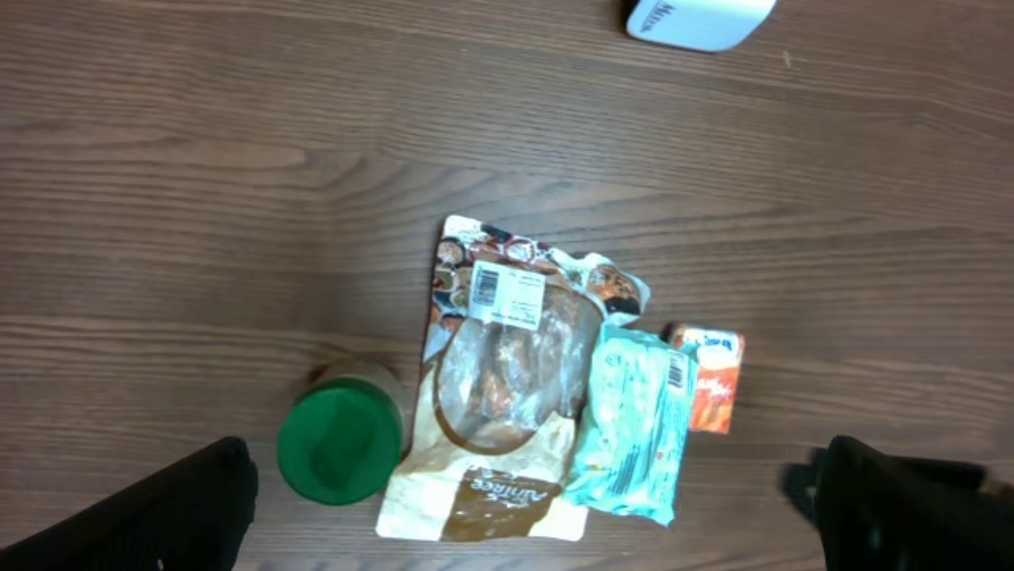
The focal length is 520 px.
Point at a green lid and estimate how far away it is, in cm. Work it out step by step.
Position in the image: (339, 436)
Endpoints: (339, 379), (339, 503)
Apparent size = 503 - 379 = 124 px
Real size ≈ 6.7 cm
Distance = focal length × real size / apparent size = 520 × 6.7 / 124 = 28.1 cm
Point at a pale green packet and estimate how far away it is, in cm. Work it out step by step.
Position in the image: (636, 421)
Endpoints: (616, 515), (655, 335)
Apparent size = √((655 - 616)² + (515 - 335)²) = 184 px
Real size ≈ 12.3 cm
Distance = focal length × real size / apparent size = 520 × 12.3 / 184 = 34.8 cm
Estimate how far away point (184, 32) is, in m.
0.333
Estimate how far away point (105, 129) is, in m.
0.327
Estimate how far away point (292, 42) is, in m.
0.344
